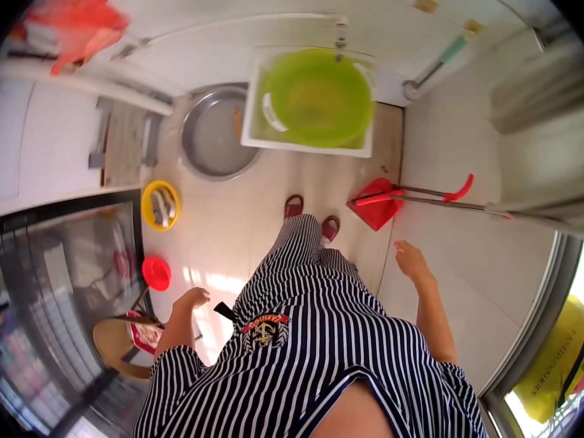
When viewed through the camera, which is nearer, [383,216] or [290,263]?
[290,263]

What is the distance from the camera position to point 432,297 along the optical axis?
1.208 feet

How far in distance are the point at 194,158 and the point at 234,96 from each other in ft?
1.369

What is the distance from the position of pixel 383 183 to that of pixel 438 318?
0.884 m

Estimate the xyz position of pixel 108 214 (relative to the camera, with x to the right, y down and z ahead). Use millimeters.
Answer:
(-1428, -46, 1315)

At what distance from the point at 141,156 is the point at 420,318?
5.048 feet

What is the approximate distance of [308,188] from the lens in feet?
4.050

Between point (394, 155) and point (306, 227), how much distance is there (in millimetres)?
777

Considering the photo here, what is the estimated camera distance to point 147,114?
1.067 m

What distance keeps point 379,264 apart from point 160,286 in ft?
5.213

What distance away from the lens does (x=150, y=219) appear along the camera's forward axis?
3.992 ft

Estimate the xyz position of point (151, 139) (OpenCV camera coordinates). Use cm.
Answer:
(-92.0, -53.0, 119.5)

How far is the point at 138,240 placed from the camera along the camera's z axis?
137.5 centimetres

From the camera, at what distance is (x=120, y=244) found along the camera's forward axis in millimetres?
1370

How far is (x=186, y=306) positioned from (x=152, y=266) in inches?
50.34

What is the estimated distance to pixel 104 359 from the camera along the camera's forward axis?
88.8 cm

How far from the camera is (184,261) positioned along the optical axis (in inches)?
55.68

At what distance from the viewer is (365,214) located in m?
1.199

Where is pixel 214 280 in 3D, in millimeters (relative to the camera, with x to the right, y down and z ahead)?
(-533, 419, 1438)
